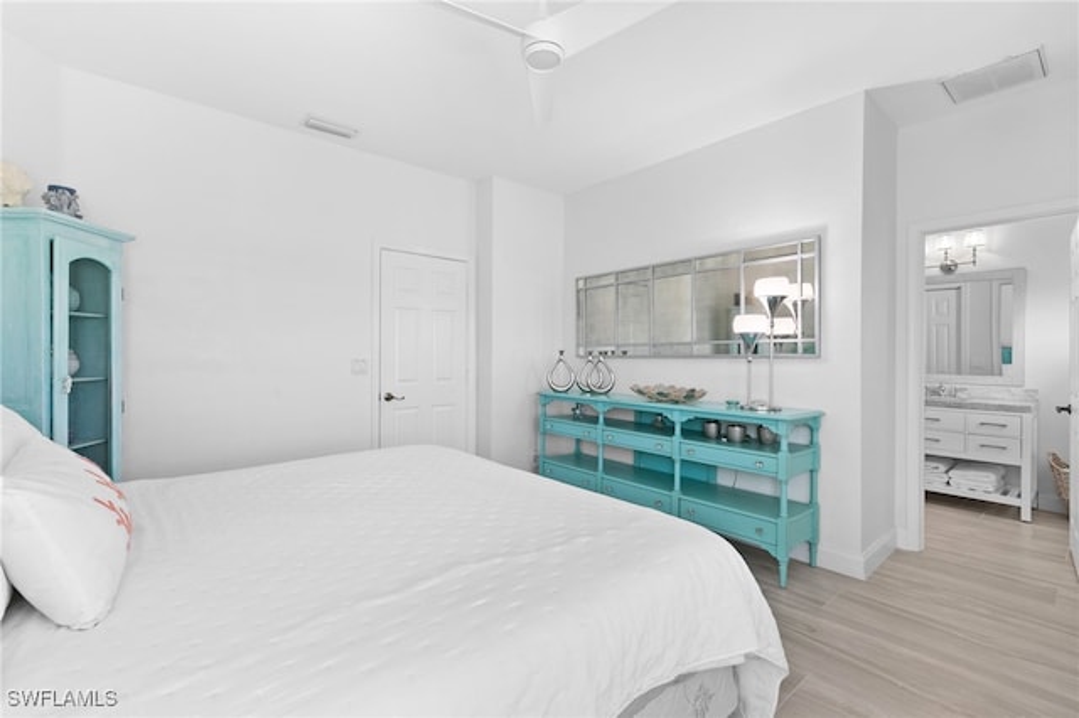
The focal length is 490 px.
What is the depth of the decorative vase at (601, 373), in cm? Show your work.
Edge pixels: (600, 352), (600, 394)
Real span: about 36.0 cm
Span in the image = 394 - 352 = 42 px
Distance = focal length * real span / span in the image = 490 * 36.0 / 42 = 420.0 cm
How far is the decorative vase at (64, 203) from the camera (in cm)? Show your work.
Edge pixels: (41, 197), (80, 208)
Real span: about 19.2 cm
Span in the image = sqrt((80 - 41)^2 + (208 - 197)^2) = 41 px
Distance = focal length * real span / span in the image = 490 * 19.2 / 41 = 229.5 cm
